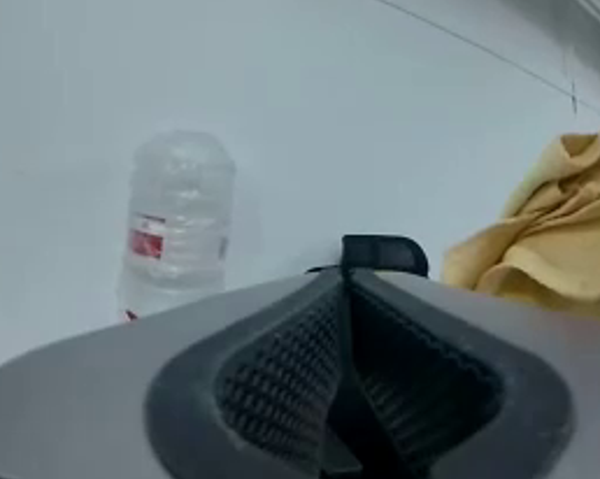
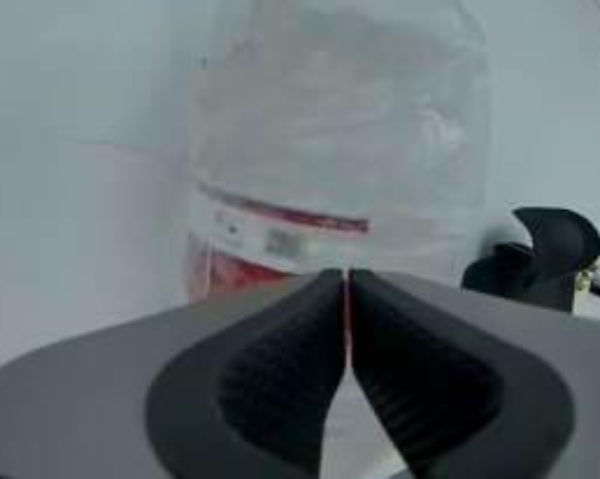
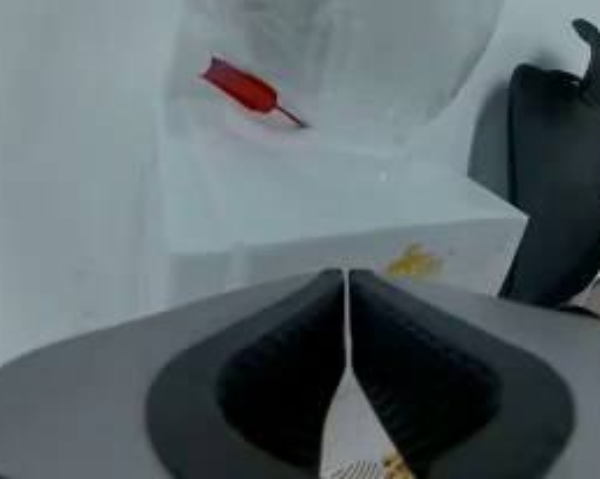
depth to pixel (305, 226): 17.6 cm
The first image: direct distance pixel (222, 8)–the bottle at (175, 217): 69.8 cm
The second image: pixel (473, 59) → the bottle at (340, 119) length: 11.2 cm
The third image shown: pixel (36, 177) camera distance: 34.7 cm
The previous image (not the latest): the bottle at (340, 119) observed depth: 19.5 cm
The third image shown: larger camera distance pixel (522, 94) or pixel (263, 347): pixel (522, 94)
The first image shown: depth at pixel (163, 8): 87.8 cm
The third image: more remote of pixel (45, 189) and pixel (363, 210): pixel (45, 189)
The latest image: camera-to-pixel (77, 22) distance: 27.0 cm
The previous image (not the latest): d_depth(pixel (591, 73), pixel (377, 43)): 91.2 cm
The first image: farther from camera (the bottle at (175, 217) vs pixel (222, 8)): pixel (222, 8)
